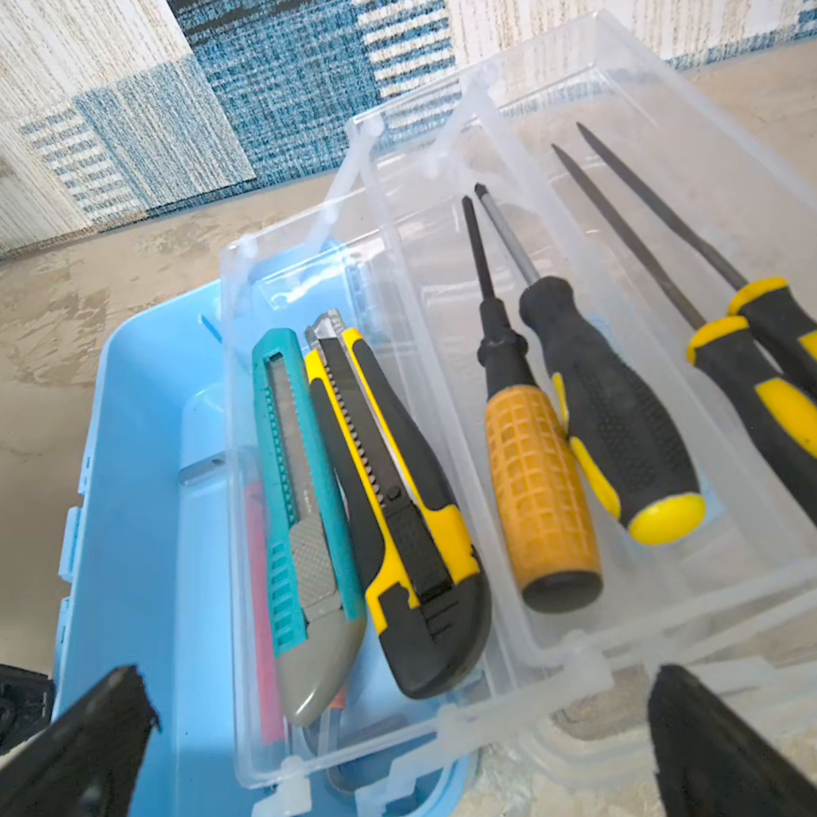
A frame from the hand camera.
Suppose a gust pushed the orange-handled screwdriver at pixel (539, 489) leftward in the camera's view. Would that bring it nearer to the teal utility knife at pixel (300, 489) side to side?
yes
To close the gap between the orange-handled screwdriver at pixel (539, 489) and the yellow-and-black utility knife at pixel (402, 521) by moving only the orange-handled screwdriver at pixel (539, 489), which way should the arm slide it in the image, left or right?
left
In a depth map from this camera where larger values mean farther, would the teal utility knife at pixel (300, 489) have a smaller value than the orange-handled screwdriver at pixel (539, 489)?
no
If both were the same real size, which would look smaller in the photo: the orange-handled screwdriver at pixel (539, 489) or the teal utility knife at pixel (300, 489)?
the teal utility knife
